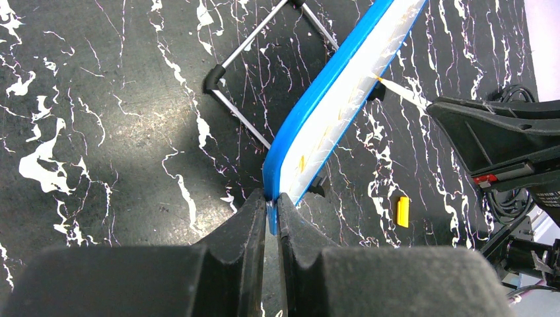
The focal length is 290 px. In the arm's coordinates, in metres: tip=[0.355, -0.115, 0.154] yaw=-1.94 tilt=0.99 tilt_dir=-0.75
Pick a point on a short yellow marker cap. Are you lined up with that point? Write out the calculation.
Short yellow marker cap: at (403, 204)
Going straight down, the gripper lands at: (201, 182)
Error right in the picture: about 0.278 m
Error up in the picture: about -0.038 m
Picture right, in the arm's axes = (cos(yaw), sin(yaw)) = (cos(-1.94), sin(-1.94)) = (-0.361, -0.933)
Picture up, in the arm's axes = (-sin(yaw), cos(yaw)) = (0.933, -0.361)
Move = error right * picture right + error up * picture up = 0.278 * (-0.361, -0.933) + (-0.038) * (0.933, -0.361) = (-0.136, -0.246) m
Goal = tip + move = (0.355, -0.115) + (-0.136, -0.246) = (0.219, -0.361) m
Distance to move = sqrt((-0.136)^2 + (-0.246)^2) = 0.281 m
Lined up (within 0.02 m)? 0.281 >= 0.02, so no
